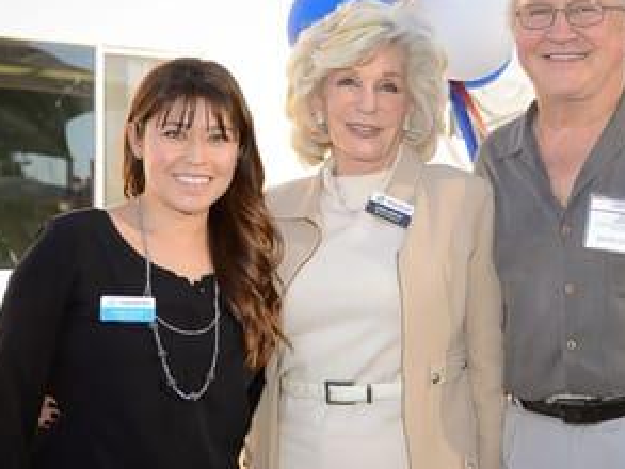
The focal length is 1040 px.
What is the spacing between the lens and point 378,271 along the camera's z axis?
193 cm

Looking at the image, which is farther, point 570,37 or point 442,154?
point 442,154

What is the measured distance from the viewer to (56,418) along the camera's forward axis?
1752 mm

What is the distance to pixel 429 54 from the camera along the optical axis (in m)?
2.06

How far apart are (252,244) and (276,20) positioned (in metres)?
4.62

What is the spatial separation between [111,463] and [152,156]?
1.74 ft

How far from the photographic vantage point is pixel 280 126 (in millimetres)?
6285

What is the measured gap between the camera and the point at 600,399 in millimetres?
1838

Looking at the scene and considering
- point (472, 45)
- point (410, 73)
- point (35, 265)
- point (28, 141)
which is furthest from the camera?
point (28, 141)

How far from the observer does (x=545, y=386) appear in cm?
190

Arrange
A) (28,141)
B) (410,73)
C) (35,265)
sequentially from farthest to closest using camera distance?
(28,141) > (410,73) > (35,265)

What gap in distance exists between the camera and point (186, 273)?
1854 millimetres

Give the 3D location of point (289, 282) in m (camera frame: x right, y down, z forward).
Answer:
(-0.04, 0.09, 1.95)

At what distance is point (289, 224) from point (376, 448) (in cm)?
46

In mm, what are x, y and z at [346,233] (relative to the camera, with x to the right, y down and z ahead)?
(66, -2, 1986)

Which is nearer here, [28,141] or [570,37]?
[570,37]

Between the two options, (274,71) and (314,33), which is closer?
(314,33)

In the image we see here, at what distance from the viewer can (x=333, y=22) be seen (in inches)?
80.1

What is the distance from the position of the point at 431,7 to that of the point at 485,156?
4.47 feet

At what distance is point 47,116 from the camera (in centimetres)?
611

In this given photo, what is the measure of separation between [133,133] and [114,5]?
4390mm

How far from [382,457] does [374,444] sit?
0.09 ft

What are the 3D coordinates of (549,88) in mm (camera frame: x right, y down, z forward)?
(447, -277, 1946)
